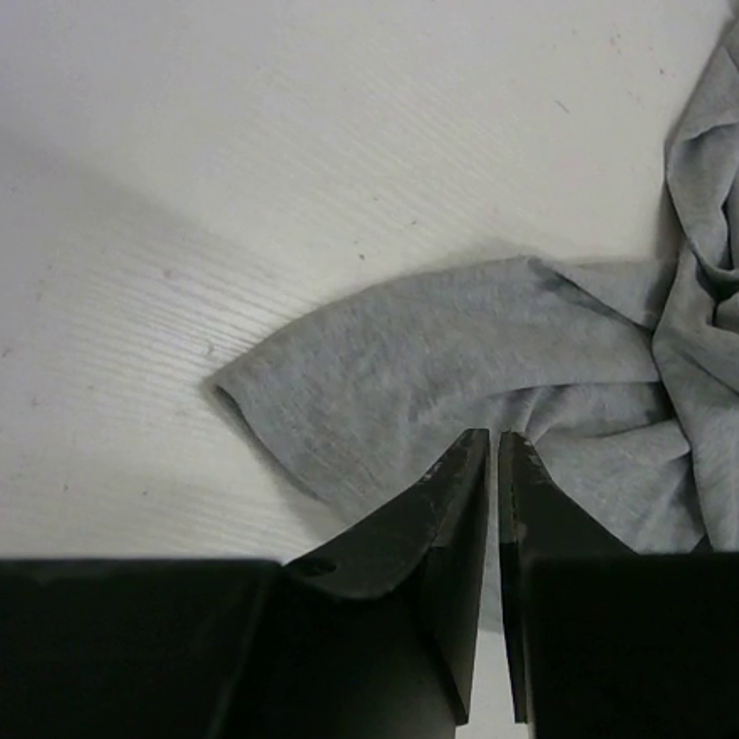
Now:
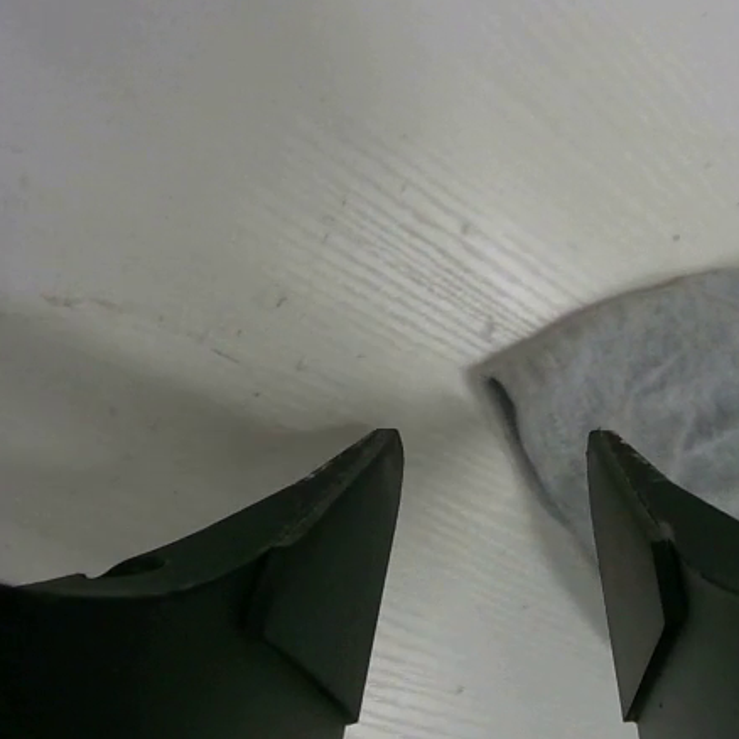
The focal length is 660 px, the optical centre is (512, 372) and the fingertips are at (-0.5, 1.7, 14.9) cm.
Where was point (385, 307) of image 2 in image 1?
[108, 345]
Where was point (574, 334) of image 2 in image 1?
[282, 341]
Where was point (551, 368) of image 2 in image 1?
[265, 369]
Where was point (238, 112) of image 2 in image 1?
out of view
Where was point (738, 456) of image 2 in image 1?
[463, 420]
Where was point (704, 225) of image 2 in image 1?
[384, 243]
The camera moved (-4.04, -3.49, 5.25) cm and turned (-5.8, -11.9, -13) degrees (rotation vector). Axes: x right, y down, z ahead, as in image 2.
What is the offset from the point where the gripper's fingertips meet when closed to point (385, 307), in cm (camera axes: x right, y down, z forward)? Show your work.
Match in image 1: (108, 345)
Lens distortion: small
Corrected for the turn = (108, 345) rotated by (5.8, 11.9, 13) degrees = (294, 215)
Disparity in y = 215 − 307 = -92 px
Pixels from centre = 215 − 372 = -157 px
Depth = (focal length × move down − pixels from centre × move ahead) / disparity = (660 × (-3.49) − (-157) × 5.25) / (-92) = (-2303.4 − (-824.25)) / (-92) = -1479.15 / (-92) = 16.1 cm
Right of the camera = (x − centre x) × depth / focal length = (385 − 512) × 16.1 / 660 = -3.1 cm
Down from the camera = (y − centre y) × depth / focal length = (307 − 372) × 16.1 / 660 = -1.6 cm
Offset = (right, down, depth) − fingertips = (-3.1, -1.6, 16.1) − (-0.5, 1.7, 14.9) = (-2.6, -3.3, 1.2) cm
Between the fingers? no
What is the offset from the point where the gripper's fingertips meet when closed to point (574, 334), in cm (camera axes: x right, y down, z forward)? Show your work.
Match in image 1: (282, 341)
Lens distortion: small
Corrected for the turn = (282, 341) rotated by (5.8, 11.9, 13) degrees = (444, 243)
Disparity in x = 444 − 574 = -130 px
Pixels from centre = 444 − 512 = -68 px
Depth = (focal length × move right − pixels from centre × move ahead) / disparity = (660 × (-4.04) − (-68) × 5.25) / (-130) = (-2666.4 − (-357)) / (-130) = -2309.4 / (-130) = 17.8 cm
Right of the camera = (x − centre x) × depth / focal length = (574 − 512) × 17.8 / 660 = 1.7 cm
Down from the camera = (y − centre y) × depth / focal length = (334 − 372) × 17.8 / 660 = -1.0 cm
Offset = (right, down, depth) − fingertips = (1.7, -1.0, 17.8) − (-0.5, 1.7, 14.9) = (2.2, -2.7, 2.9) cm
Between the fingers? no
